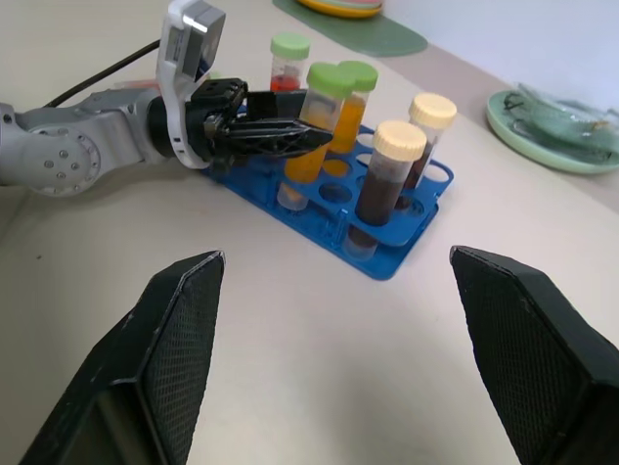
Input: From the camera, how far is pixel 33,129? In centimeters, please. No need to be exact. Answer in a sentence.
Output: The z-distance from the camera to pixel 33,129 is 25 cm.
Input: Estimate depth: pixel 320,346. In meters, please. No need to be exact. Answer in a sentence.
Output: The z-distance from the camera to pixel 320,346 is 0.26 m.
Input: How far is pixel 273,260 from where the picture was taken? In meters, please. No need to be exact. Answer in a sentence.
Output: The range from the camera to pixel 273,260 is 0.31 m.
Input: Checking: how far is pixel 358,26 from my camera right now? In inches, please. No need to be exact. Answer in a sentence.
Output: Pixel 358,26 is at a depth of 29 in.
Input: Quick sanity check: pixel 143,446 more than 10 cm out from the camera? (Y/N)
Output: N
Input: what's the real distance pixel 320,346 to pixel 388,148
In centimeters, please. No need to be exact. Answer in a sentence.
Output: Going straight from pixel 320,346 to pixel 388,148 covers 14 cm.
